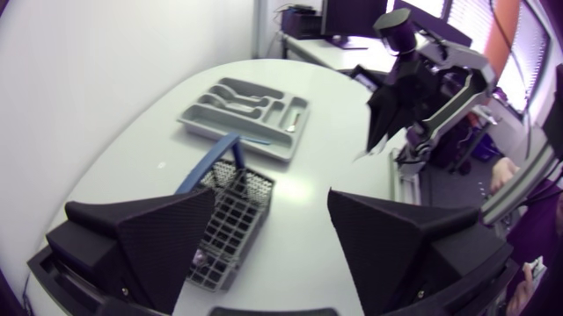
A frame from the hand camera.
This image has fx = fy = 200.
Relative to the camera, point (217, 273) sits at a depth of 9 inches.
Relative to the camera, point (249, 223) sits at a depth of 12 inches.
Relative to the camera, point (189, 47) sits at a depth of 31 inches.
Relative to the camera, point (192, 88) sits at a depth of 30 inches.
